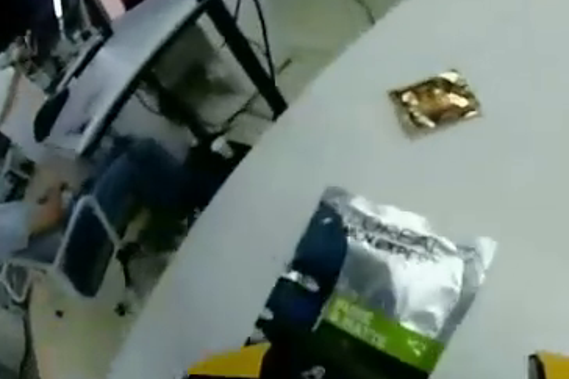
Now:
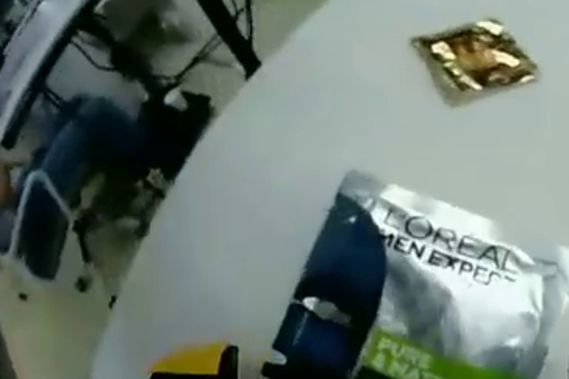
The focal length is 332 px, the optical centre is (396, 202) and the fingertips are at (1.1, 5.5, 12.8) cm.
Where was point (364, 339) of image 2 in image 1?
[325, 301]
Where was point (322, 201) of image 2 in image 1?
[309, 207]
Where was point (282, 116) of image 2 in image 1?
[289, 153]
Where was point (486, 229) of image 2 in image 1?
[421, 224]
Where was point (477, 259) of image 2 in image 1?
[411, 245]
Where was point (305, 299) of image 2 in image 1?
[291, 273]
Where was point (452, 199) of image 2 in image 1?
[400, 204]
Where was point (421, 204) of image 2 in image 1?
[376, 208]
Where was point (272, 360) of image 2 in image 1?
[264, 316]
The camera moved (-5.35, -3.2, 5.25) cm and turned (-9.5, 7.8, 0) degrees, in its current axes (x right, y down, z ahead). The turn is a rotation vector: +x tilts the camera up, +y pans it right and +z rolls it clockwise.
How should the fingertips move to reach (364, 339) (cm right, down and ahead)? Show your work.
In image 1: (325, 301)
Lens distortion: small
With the camera's turn undone = (325, 301) rotated by (9.5, -7.8, 0) degrees = (279, 246)
Parallax in y = 246 − 339 = -93 px
Pixels from centre = 246 − 202 = 44 px
Depth = (focal length × move down − pixels from centre × move ahead) / parallax = (332 × (-3.2) − 44 × 5.25) / (-93) = (-1062.4 − 231) / (-93) = -1293.4 / (-93) = 13.9 cm
Right of the camera ≈ -1.4 cm
Down from the camera ≈ 6.1 cm
Offset = (right, down, depth) − fingertips = (-1.4, 6.1, 13.9) − (1.1, 5.5, 12.8) = (-2.5, 0.6, 1.1) cm
Between the fingers? maybe
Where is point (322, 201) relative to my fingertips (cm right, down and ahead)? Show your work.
In image 1: (309, 207)
Lens distortion: small
With the camera's turn undone = (309, 207) rotated by (9.5, -7.8, 0) degrees = (257, 150)
Parallax in x = 257 − 322 = -65 px
Pixels from centre = 257 − 396 = -139 px
Depth = (focal length × move right − pixels from centre × move ahead) / parallax = (332 × (-5.35) − (-139) × 5.25) / (-65) = (-1776.2 − (-729.75)) / (-65) = -1046.45 / (-65) = 16.1 cm
Right of the camera = (x − centre x) × depth / focal length = (322 − 396) × 16.1 / 332 = -3.6 cm
Down from the camera = (y − centre y) × depth / focal length = (201 − 202) × 16.1 / 332 = 0.0 cm
Offset = (right, down, depth) − fingertips = (-3.6, 0.0, 16.1) − (1.1, 5.5, 12.8) = (-4.7, -5.5, 3.3) cm
Between the fingers? no
